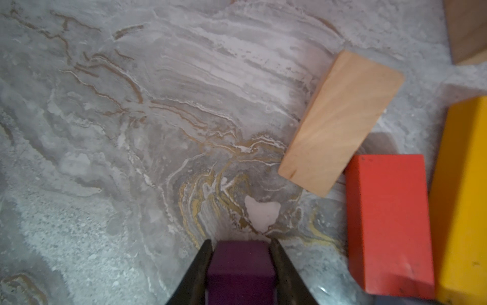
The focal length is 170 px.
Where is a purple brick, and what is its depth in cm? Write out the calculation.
Pixel: (241, 273)
Opposite edges: (206, 272), (275, 272)
Apparent size = 275 - 206 = 69 px
True size ~ 2.8 cm
Distance = focal length * true size / apparent size = 170 * 2.8 / 69 = 6.9 cm
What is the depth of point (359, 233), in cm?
8.3
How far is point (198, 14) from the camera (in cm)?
11.5
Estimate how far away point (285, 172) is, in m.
0.098
